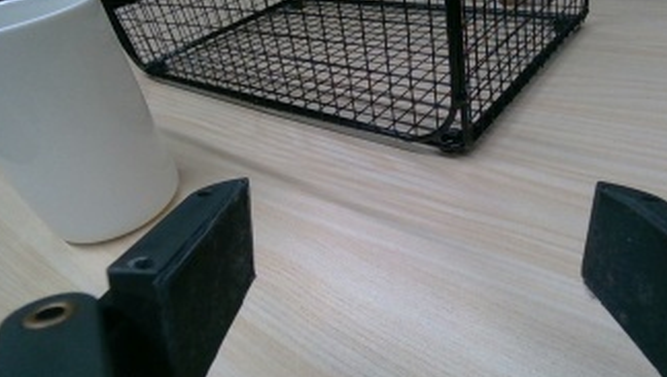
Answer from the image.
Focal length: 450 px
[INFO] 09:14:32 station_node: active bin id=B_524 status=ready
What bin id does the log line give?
B_524
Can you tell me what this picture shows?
A gripper's two dark fingers are open above a light wood-grain surface, with a white cup on the left and a black wire mesh basket at the back.
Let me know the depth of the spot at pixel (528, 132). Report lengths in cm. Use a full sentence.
The camera sees the spot at pixel (528, 132) at a depth of 23.0 cm.
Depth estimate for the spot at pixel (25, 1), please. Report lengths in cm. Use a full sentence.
Along the camera's viewing axis, the spot at pixel (25, 1) is 21.9 cm out.
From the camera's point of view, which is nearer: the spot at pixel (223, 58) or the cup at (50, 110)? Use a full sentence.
In the comparison between the spot at pixel (223, 58) and the cup at (50, 110), the closer to the camera is the cup at (50, 110).
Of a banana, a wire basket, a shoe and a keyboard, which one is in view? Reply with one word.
Basket
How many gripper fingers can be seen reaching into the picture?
Two gripper fingers
